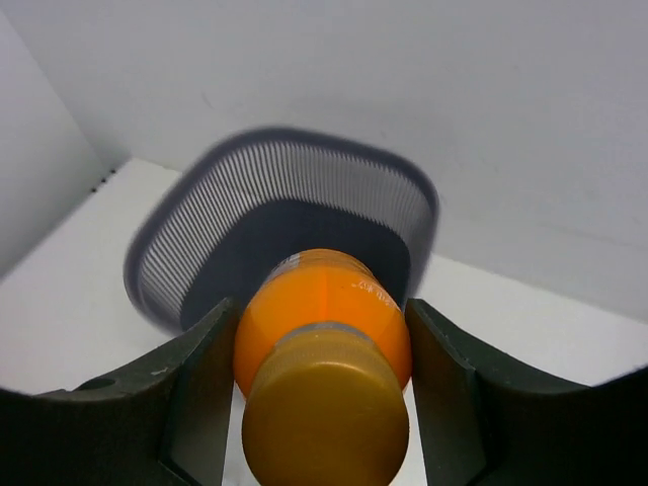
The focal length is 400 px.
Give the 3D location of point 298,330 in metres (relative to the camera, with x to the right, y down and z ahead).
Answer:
(-0.009, 0.024, 0.112)

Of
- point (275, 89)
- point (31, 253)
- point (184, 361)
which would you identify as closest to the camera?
point (184, 361)

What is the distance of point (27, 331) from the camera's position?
24.52 inches

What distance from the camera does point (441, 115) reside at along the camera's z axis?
0.474 metres

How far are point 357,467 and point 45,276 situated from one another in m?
0.772

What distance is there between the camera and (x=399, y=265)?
47.6 centimetres

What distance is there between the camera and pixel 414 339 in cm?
12.7

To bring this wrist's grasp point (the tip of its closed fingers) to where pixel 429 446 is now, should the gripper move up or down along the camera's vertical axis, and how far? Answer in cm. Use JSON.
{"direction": "down", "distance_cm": 3.3}

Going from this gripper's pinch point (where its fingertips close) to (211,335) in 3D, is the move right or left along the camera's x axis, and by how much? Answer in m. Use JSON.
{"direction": "left", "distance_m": 0.030}

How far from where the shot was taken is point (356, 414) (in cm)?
9.3

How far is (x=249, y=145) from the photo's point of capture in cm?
42.1

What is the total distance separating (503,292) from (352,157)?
377 millimetres

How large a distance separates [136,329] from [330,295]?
0.593m

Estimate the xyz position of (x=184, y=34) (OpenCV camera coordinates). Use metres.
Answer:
(-0.198, -0.290, 0.542)

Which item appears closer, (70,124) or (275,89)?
(275,89)

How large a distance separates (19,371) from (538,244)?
78.2cm

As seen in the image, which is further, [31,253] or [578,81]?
[31,253]

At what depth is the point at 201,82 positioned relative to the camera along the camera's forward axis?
59.9 centimetres

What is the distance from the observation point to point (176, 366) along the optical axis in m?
0.086

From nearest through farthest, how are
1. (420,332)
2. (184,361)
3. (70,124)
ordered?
(184,361)
(420,332)
(70,124)

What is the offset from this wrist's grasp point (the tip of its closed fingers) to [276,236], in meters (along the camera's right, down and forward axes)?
(-0.066, -0.036, 0.375)

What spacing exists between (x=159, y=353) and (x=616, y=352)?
678 millimetres

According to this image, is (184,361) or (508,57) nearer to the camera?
(184,361)

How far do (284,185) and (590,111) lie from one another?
0.333m

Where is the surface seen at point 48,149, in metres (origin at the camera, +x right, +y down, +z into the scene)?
(-0.549, -0.189, 0.770)

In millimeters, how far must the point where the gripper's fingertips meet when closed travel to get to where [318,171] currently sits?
322

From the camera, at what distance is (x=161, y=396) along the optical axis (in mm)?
75
